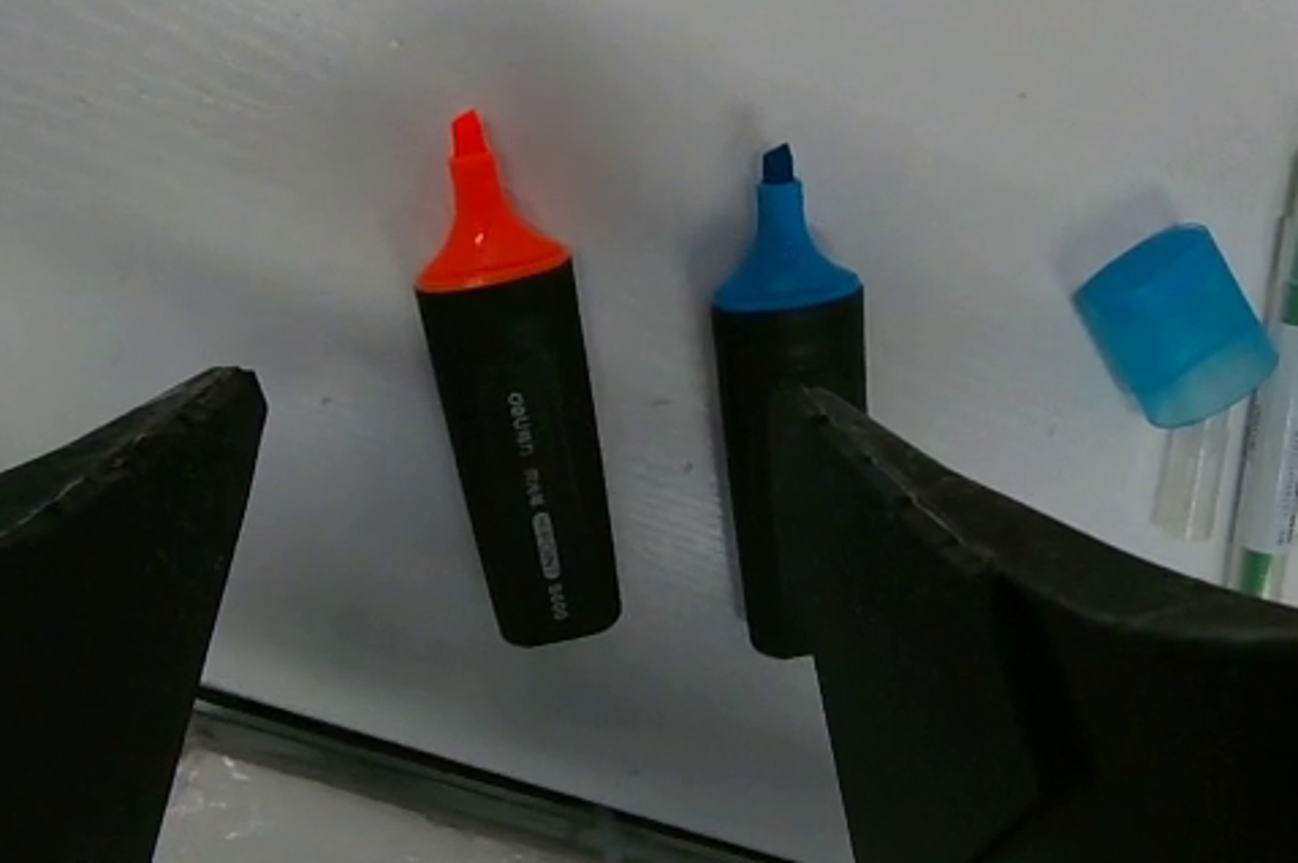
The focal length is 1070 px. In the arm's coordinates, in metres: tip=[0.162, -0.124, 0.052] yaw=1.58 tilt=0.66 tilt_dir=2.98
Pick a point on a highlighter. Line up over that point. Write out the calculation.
Highlighter: pixel (495, 294)
Where the gripper would land: (494, 337)
Error right in the picture ≈ 0.000 m
Error up in the picture ≈ 0.008 m
Picture right, in the arm's axes = (cos(yaw), sin(yaw)) = (cos(1.58), sin(1.58)) = (-0.009, 1.000)
Picture up, in the arm's axes = (-sin(yaw), cos(yaw)) = (-1.000, -0.009)
Move = error right · picture right + error up · picture up = 0.000 · (-0.009, 1.000) + 0.008 · (-1.000, -0.009) = (-0.008, 0.000) m
New position = tip + move = (0.162, -0.124) + (-0.008, 0.000) = (0.154, -0.124) m
Distance to move = √((-0.008)² + 0.000²) = 0.008 m
Lined up to begin with (within 0.02 m)? 0.008 < 0.02, so yes
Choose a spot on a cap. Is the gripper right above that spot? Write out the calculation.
Cap: pixel (1166, 313)
Where the gripper would land: (494, 337)
Error right in the picture ≈ 0.125 m
Error up in the picture ≈ 0.002 m
Picture right, in the arm's axes = (cos(yaw), sin(yaw)) = (cos(1.58), sin(1.58)) = (-0.009, 1.000)
Picture up, in the arm's axes = (-sin(yaw), cos(yaw)) = (-1.000, -0.009)
Move = error right · picture right + error up · picture up = 0.125 · (-0.009, 1.000) + 0.002 · (-1.000, -0.009) = (-0.003, 0.125) m
New position = tip + move = (0.162, -0.124) + (-0.003, 0.125) = (0.159, 0.001) m
Distance to move = √((-0.003)² + 0.125²) = 0.125 m
Lined up (within 0.02 m)? 0.125 ≥ 0.02, so no
